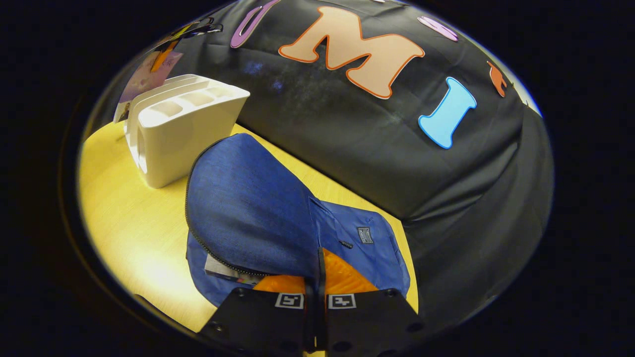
How far away from the viewer does the schoolbag near (367, 248) sit? A rough figure will do.
0.27 meters
How far away from the viewer does the point at (325, 175) sit? A rough figure will do.
0.52 meters
How far away from the viewer does the point at (340, 191) sit? A rough figure will do.
0.50 meters
How far away from the viewer does the point at (322, 74) sit? A rough figure will do.
0.35 meters
How far away from the viewer does the point at (213, 118) sit? A rough figure will do.
0.20 meters
How far away from the viewer does the point at (363, 294) sit? A rough figure will do.
0.07 meters
